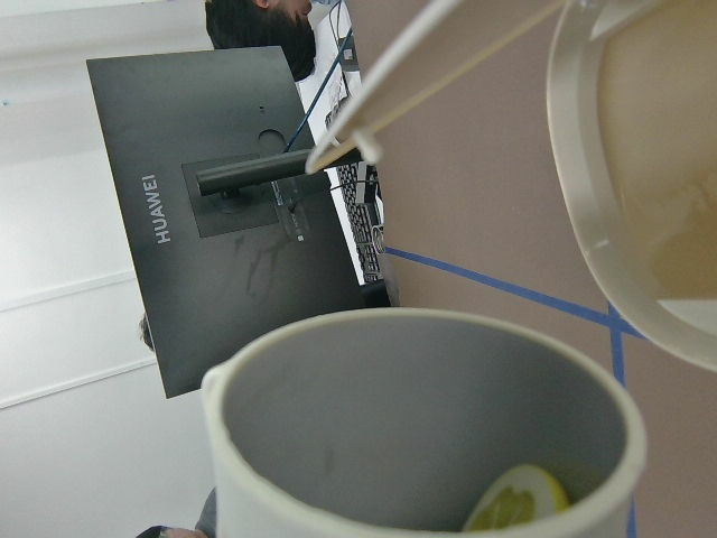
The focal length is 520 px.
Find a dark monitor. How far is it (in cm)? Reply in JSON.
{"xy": [235, 263], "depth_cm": 77.7}
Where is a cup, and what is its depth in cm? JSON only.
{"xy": [362, 423], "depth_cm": 14.1}
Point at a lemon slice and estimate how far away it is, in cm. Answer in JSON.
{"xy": [527, 495], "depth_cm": 12.0}
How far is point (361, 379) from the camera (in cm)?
14.1
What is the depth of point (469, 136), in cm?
48.4
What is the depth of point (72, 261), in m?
2.346
